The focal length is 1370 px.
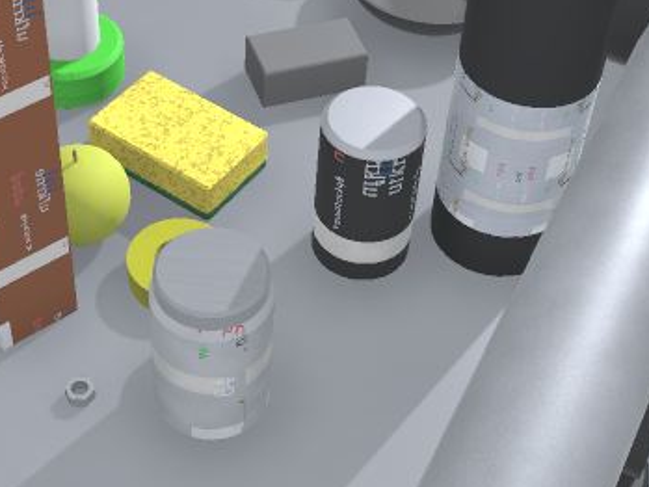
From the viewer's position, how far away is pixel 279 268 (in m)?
0.92

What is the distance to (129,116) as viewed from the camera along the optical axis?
95.8cm

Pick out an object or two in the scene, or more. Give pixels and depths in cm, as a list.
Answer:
- can (367, 181): 83.8 cm
- bottle (529, 58): 78.1 cm
- block (305, 62): 100.4 cm

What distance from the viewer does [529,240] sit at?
0.90 m

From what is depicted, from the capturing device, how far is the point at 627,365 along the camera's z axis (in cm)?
37.3

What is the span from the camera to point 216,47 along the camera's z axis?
3.486ft

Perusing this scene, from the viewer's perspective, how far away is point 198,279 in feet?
2.46

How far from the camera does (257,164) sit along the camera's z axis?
96.5 cm
